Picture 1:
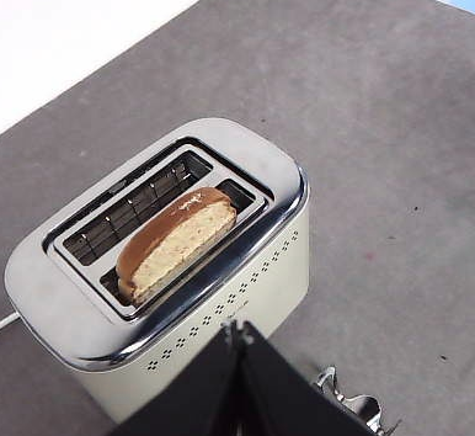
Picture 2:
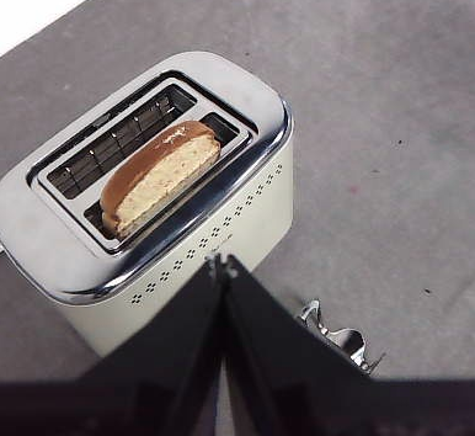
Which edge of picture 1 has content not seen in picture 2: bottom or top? top
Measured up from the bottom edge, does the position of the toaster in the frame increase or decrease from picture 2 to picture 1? decrease
